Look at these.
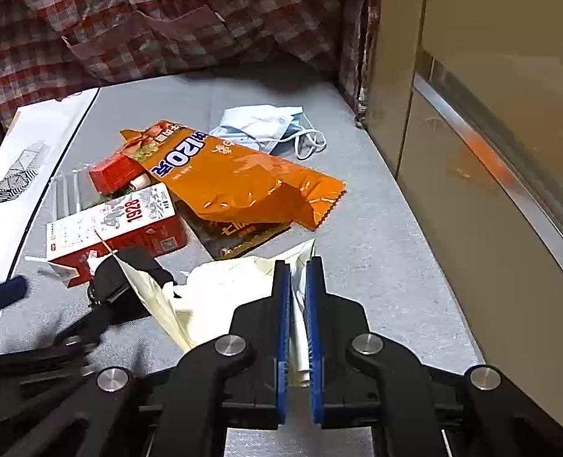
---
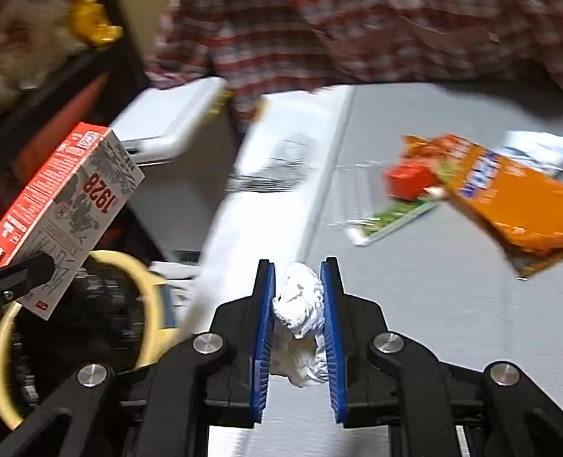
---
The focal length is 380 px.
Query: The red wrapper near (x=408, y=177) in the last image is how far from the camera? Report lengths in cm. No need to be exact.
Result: about 37 cm
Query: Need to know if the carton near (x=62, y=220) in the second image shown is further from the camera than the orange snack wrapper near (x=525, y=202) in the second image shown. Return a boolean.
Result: false
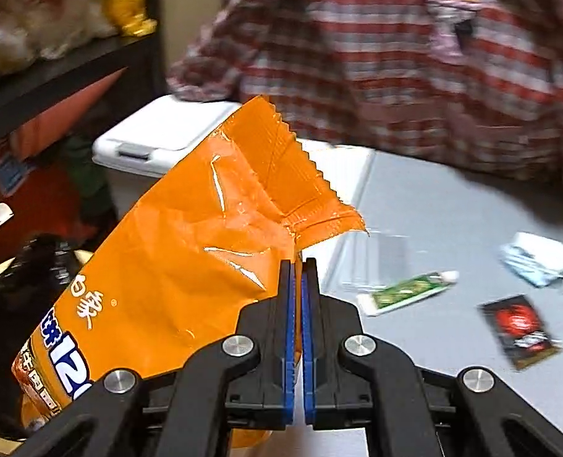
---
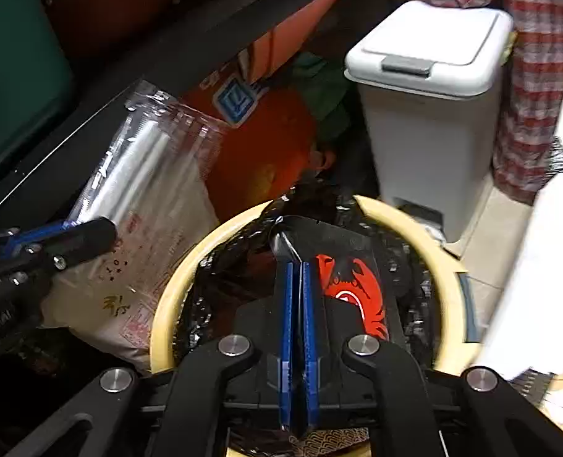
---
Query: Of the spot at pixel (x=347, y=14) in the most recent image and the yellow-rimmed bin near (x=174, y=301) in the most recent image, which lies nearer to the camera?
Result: the yellow-rimmed bin near (x=174, y=301) in the most recent image
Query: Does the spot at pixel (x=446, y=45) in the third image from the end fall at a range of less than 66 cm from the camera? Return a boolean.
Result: true
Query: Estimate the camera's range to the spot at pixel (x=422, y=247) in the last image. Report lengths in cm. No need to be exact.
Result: about 32 cm
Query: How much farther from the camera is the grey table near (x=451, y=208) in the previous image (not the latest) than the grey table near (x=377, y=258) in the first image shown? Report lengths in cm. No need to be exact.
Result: 20 cm
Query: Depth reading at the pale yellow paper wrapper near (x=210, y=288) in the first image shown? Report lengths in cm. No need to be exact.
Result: about 14 cm
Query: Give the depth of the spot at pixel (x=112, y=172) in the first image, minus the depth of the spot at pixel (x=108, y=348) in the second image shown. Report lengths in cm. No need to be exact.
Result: -9 cm
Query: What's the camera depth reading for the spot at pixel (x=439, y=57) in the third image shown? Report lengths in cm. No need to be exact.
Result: about 50 cm
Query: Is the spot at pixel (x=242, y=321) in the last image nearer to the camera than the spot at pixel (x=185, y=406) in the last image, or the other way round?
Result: the spot at pixel (x=185, y=406) in the last image
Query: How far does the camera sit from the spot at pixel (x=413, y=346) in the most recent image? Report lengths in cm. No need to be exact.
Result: about 29 cm
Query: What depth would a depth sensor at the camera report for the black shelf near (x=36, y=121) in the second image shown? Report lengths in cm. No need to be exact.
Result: about 48 cm
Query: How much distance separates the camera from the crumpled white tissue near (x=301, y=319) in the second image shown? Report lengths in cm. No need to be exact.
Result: about 11 cm
